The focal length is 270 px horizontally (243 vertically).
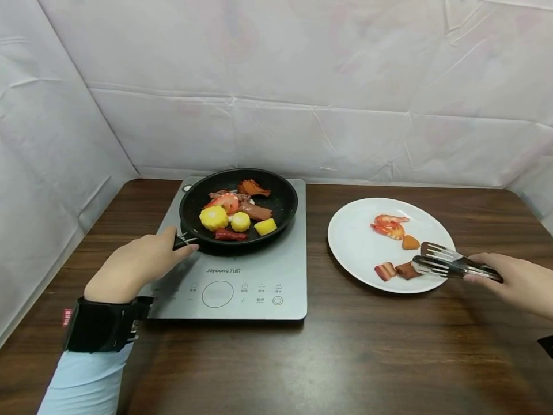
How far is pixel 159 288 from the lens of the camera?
1.423 feet

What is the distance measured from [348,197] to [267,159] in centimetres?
23.0

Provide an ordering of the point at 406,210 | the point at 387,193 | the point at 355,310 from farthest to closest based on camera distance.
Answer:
the point at 387,193 > the point at 406,210 > the point at 355,310

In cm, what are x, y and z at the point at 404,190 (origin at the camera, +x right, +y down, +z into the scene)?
(35.2, -5.2, 70.5)

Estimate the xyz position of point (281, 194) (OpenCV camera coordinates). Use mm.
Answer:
(10, -30, 537)

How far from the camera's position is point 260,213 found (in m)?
0.511

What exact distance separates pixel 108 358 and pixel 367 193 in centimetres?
60.4

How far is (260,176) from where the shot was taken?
1.817ft

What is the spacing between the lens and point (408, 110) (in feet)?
1.626

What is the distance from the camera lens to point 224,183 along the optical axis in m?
0.564

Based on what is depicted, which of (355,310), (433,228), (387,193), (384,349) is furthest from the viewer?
(387,193)

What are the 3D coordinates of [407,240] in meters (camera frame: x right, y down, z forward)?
(0.264, 0.073, 0.517)

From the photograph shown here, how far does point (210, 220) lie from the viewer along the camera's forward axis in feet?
1.584

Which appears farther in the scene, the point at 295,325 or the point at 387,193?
the point at 387,193

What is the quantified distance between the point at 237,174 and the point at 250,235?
0.510 ft

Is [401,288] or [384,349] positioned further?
[401,288]

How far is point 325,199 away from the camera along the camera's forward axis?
0.661 metres

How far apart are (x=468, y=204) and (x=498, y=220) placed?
0.070 m

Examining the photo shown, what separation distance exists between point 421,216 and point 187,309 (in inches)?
18.80

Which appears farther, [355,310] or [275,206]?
[275,206]

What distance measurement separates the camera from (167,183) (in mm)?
699

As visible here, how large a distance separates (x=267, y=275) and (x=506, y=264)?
358 millimetres

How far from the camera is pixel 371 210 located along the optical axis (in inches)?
22.05
